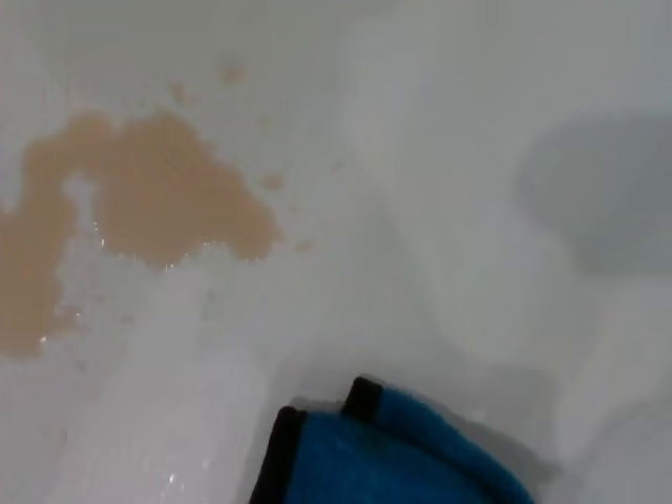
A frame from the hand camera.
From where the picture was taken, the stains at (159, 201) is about 21.7 cm away.
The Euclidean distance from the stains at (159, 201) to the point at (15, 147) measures 5.2 cm.
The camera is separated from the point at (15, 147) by 21.8 cm.
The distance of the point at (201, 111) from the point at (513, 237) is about 11.6 cm.
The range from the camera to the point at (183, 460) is 20.9 cm.
